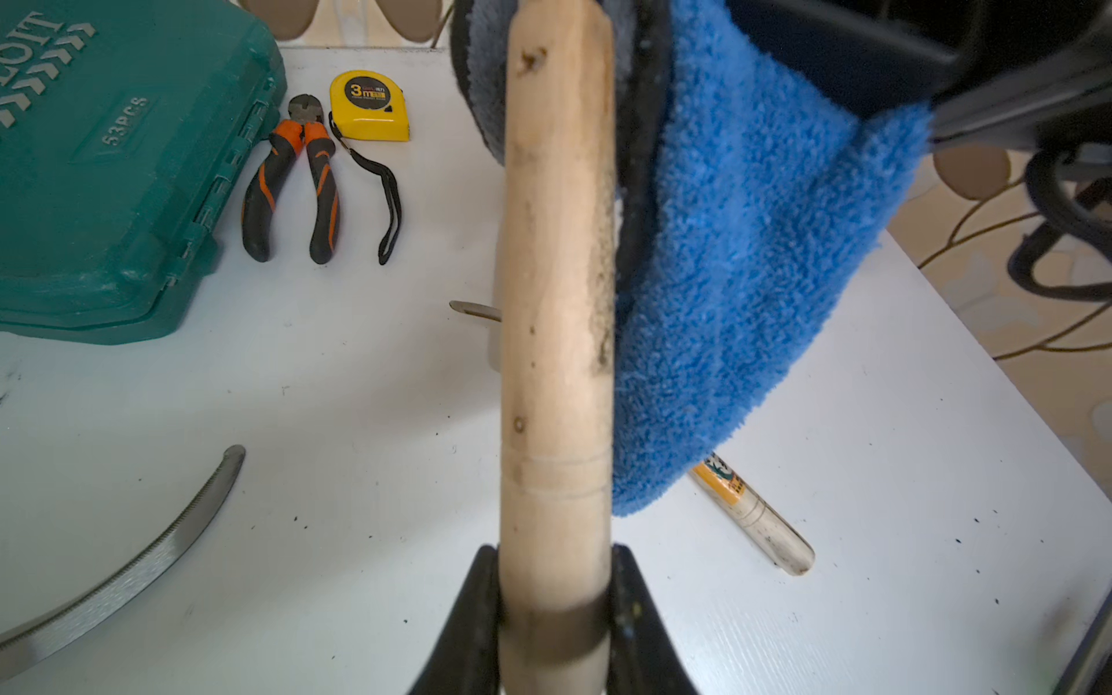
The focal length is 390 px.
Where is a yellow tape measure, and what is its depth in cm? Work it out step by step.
Location: (368, 102)
Edges: (370, 71), (370, 140)
Apparent span = 140 - 71 = 69 px
Actual span ~ 5.5 cm
Distance from the camera = focal length * actual span / apparent span = 390 * 5.5 / 69 = 31.1 cm
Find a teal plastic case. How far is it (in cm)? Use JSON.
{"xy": [145, 88], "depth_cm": 23.4}
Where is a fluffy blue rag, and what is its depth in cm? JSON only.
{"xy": [782, 179], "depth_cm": 8.9}
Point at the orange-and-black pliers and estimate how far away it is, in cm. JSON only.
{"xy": [303, 131], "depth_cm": 30.1}
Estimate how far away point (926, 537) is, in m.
0.312
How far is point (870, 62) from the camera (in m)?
0.080
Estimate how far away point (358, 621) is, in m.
0.201
